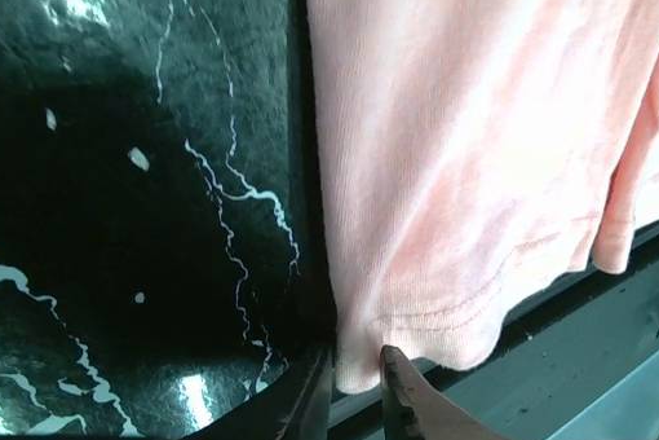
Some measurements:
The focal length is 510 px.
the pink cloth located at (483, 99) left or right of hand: right
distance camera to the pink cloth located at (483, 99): 129 mm
